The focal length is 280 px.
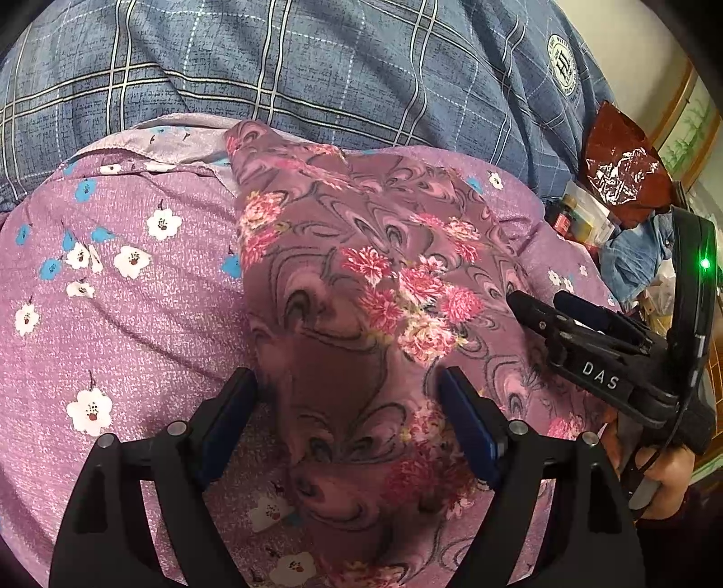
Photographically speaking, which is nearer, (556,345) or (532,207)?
(556,345)

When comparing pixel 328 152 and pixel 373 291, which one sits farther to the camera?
pixel 328 152

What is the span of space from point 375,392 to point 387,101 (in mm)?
262

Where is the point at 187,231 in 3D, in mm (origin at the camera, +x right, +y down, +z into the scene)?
(-100, -40, 150)

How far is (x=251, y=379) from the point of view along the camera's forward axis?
0.103m

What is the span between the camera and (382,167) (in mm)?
208

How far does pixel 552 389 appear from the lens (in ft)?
0.414

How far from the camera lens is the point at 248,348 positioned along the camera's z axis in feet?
0.399

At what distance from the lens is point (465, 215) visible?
204 millimetres

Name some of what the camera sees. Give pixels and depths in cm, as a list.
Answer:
- dark floral garment (361,294): 11.3 cm
- purple flowered sheet (113,316): 10.3 cm

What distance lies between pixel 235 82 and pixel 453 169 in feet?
0.719

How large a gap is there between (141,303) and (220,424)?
0.084m

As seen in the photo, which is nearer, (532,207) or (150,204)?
(150,204)

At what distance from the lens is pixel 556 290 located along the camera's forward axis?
0.834 ft

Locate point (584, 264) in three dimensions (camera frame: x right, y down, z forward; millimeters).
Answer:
(414, -55, 352)

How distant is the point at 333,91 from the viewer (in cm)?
20.3

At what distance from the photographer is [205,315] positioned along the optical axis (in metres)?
0.122

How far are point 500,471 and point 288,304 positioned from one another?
92 mm
